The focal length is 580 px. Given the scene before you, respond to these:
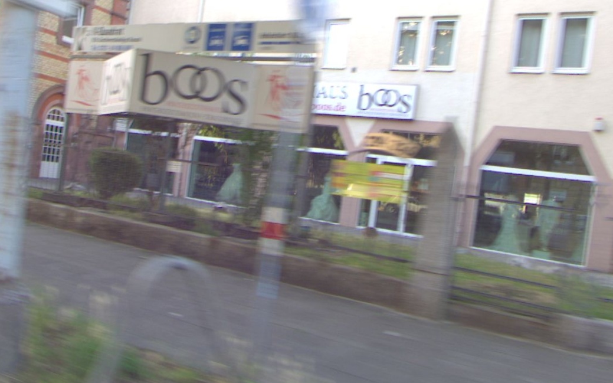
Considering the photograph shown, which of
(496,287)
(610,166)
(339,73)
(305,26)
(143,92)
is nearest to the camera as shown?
(305,26)

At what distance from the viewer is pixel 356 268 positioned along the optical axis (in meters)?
6.78

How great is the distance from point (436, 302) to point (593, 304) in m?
2.08

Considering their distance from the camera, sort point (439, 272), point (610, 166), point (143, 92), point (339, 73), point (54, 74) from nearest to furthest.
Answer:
point (439, 272) → point (143, 92) → point (610, 166) → point (339, 73) → point (54, 74)

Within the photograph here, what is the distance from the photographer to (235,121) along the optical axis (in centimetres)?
925

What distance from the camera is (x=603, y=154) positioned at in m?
15.4

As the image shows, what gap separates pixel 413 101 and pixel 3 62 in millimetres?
13795

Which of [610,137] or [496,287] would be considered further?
[610,137]

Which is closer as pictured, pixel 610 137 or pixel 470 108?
pixel 610 137

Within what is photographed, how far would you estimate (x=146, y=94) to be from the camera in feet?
29.9

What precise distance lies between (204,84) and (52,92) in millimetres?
13781

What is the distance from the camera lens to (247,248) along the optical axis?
7.44m

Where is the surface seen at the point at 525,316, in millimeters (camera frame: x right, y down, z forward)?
(2178, 1199, 5997)

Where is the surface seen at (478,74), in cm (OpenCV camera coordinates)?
(487, -321, 1684)

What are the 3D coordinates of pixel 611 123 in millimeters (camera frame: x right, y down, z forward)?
(7760, -1689, 15375)

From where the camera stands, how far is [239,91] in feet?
30.3

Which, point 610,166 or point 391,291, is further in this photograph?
point 610,166

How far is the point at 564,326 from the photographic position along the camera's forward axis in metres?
5.72

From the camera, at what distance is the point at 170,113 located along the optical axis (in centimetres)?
923

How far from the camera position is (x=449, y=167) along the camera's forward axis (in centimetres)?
627

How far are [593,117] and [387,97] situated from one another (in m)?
5.60

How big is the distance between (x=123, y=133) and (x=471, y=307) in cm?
1934

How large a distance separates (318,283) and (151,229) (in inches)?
107
